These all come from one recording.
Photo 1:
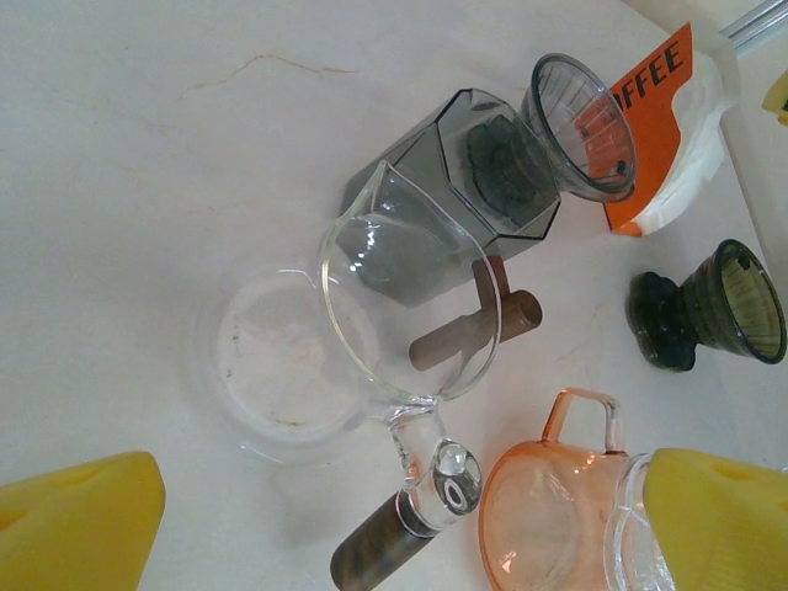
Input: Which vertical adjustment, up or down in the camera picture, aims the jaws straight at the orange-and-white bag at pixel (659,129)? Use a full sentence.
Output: In image space, the end effector points at the orange-and-white bag at pixel (659,129) after moving up.
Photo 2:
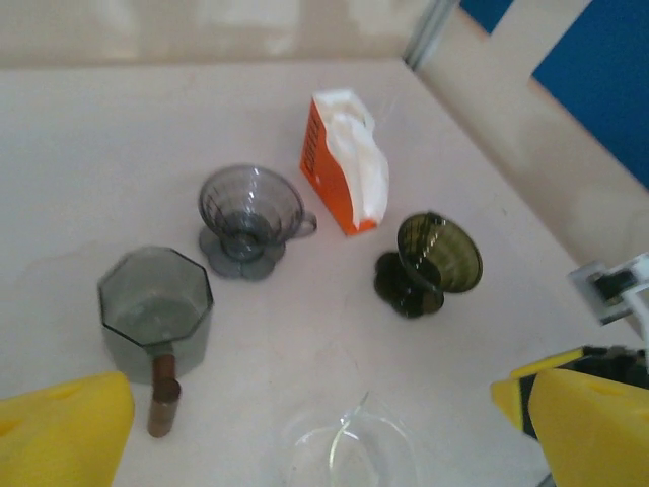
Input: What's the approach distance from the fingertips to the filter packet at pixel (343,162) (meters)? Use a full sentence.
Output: Along the tool axis, the filter packet at pixel (343,162) sits beyond the tool tip by 0.385 metres.
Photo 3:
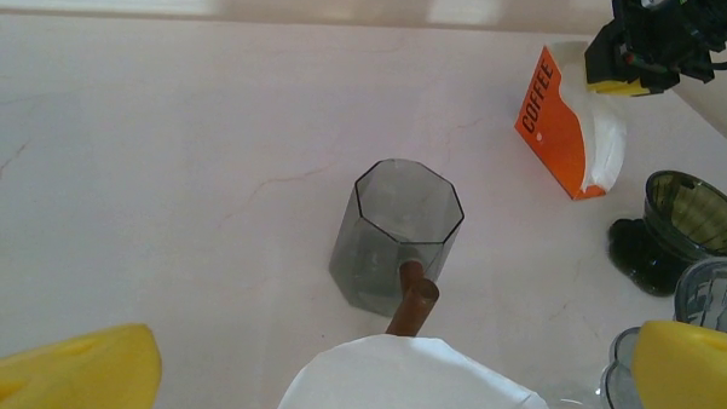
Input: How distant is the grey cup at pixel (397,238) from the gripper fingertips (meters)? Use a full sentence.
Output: The distance separating the grey cup at pixel (397,238) from the fingertips is 0.229 metres.
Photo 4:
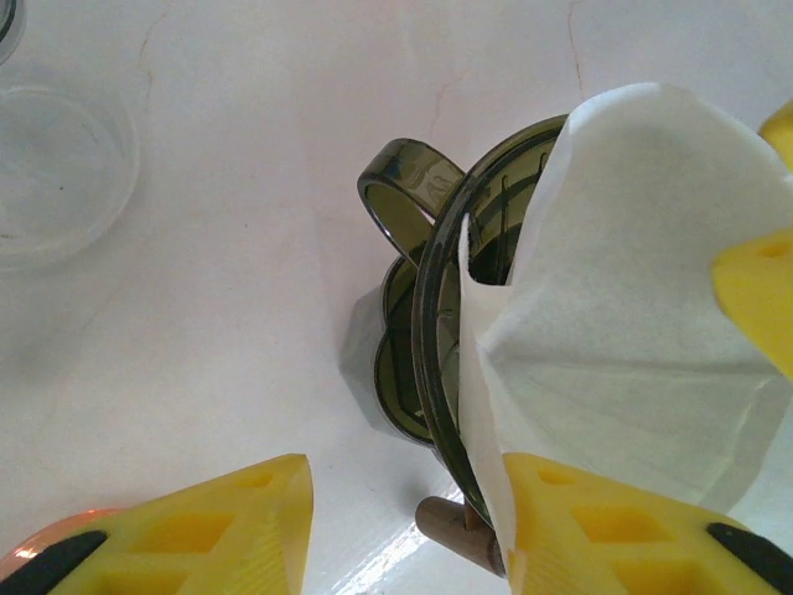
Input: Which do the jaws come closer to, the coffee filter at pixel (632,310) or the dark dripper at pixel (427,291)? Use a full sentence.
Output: Relative to the fingertips, the closer of the coffee filter at pixel (632,310) and the dark dripper at pixel (427,291) is the dark dripper.
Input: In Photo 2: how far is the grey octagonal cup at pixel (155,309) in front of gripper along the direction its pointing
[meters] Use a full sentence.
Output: The axial distance from the jaws to the grey octagonal cup at pixel (155,309) is 0.253 metres.
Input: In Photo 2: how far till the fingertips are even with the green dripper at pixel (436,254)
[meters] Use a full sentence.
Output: In the gripper's forward direction, the gap from the tips to the green dripper at pixel (436,254) measures 0.367 metres.
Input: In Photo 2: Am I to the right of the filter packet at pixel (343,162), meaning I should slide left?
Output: no
